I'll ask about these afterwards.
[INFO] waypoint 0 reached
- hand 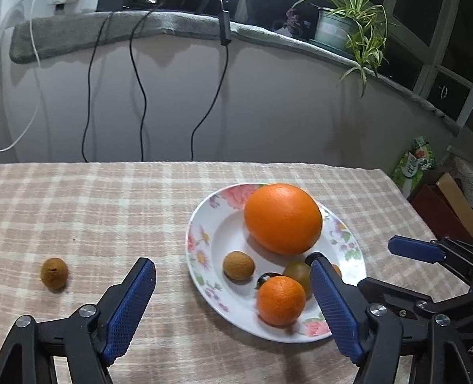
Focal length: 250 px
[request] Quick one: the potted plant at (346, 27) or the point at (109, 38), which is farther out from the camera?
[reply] The farther one is the potted plant at (346, 27).
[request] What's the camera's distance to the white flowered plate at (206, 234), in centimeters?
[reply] Around 21.6 cm.
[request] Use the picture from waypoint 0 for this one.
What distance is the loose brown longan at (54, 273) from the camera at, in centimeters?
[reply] About 14.8 cm from the camera.
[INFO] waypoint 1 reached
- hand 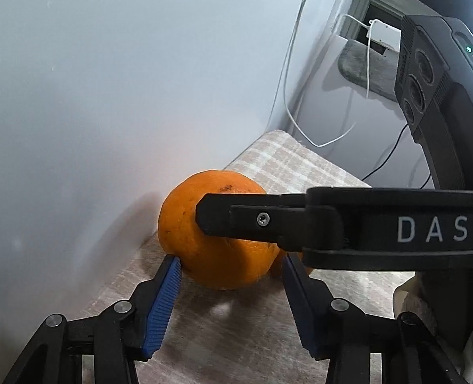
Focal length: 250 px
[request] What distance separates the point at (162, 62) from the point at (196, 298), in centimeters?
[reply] Just about 13.6 cm.
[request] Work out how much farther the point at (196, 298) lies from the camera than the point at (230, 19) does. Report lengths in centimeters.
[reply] Estimated 2.9 cm.
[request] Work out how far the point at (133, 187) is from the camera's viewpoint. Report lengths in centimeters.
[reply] 12.3 cm.
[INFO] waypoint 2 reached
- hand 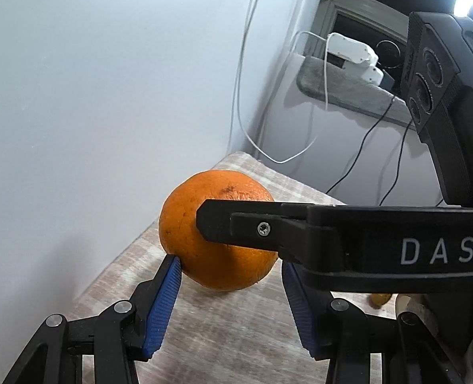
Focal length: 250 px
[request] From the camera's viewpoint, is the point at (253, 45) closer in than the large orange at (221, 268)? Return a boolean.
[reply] False
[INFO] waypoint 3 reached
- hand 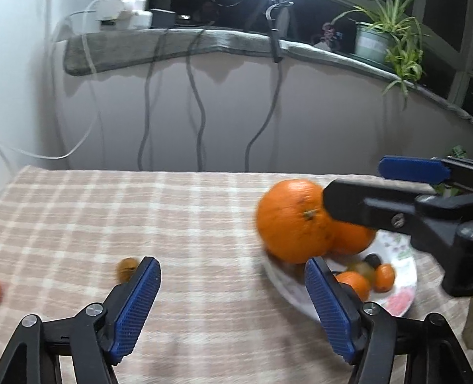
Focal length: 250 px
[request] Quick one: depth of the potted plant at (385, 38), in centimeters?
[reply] It's roughly 43.9 cm from the lens.
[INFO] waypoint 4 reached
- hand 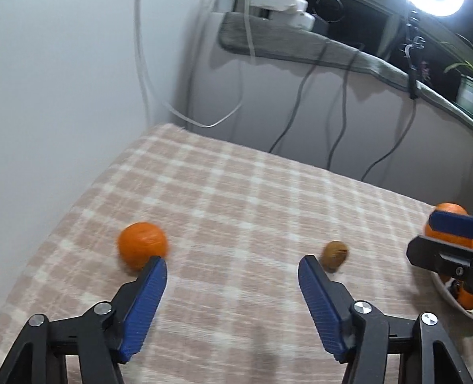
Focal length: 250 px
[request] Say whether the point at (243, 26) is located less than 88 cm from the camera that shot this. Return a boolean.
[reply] True
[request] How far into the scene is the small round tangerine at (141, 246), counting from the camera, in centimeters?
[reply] It's roughly 15.9 cm from the lens.
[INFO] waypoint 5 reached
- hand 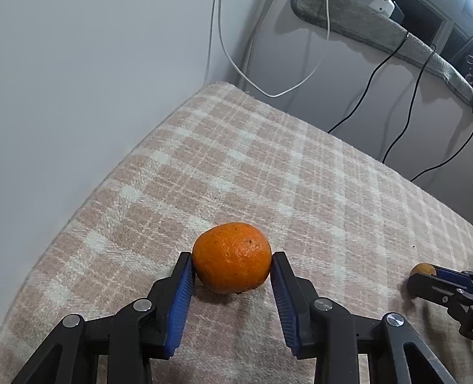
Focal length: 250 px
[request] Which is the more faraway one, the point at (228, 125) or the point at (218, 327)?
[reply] The point at (228, 125) sits farther back.
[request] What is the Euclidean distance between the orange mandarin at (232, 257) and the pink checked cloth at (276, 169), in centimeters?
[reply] Somewhere around 12.1 cm.
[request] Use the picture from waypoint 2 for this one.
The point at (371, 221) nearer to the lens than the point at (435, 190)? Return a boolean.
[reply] True
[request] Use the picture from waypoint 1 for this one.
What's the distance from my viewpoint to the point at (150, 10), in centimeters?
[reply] 6.8 cm, roughly.
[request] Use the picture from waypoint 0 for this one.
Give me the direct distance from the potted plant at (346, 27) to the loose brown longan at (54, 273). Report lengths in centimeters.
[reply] Straight line: 69.0 cm.
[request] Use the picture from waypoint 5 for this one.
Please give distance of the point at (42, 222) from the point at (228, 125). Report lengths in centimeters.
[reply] It's about 18.0 cm.
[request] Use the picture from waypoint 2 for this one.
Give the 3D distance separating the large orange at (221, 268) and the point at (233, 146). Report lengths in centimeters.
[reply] 32.7 cm or so.
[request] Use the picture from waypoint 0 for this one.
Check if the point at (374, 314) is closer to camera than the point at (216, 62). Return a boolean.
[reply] True
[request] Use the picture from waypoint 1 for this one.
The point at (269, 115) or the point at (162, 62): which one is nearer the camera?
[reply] The point at (162, 62), it seems.
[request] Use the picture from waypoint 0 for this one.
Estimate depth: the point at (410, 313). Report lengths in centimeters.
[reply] I'd say 9.9 cm.
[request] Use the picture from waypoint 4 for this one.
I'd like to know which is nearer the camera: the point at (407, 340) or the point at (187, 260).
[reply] the point at (407, 340)
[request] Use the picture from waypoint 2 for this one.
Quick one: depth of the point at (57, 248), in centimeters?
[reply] It's about 12.2 cm away.
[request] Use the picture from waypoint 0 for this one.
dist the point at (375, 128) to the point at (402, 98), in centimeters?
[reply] They're about 13.7 cm apart.
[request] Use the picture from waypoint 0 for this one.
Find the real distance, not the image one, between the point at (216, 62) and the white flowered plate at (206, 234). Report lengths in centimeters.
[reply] About 34.7 cm apart.
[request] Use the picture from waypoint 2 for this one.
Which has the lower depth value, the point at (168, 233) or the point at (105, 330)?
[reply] That's the point at (105, 330).
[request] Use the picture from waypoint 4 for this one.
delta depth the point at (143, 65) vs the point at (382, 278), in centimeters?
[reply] Looks like 5.9 cm.
